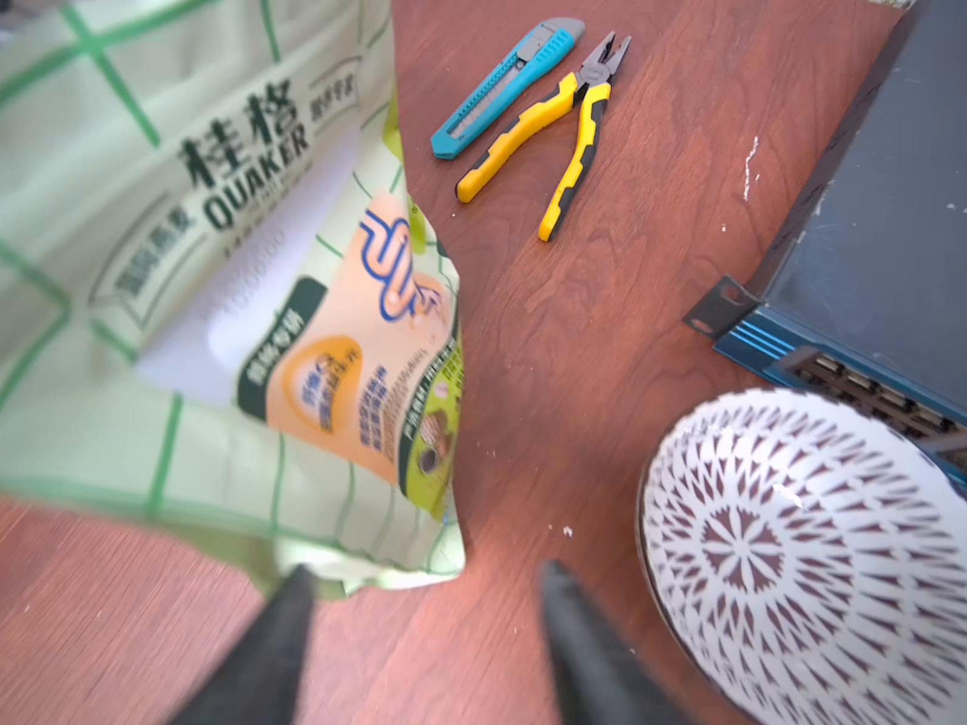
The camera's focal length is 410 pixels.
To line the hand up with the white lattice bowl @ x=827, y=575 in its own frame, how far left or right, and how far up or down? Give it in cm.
Right by 17.1 centimeters, down by 6.9 centimeters.
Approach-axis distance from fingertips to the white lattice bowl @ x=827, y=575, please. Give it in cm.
~5.6 centimeters.
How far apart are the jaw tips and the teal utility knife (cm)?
~39.2 centimeters.
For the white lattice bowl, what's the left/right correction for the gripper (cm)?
Right by 17.1 centimeters.
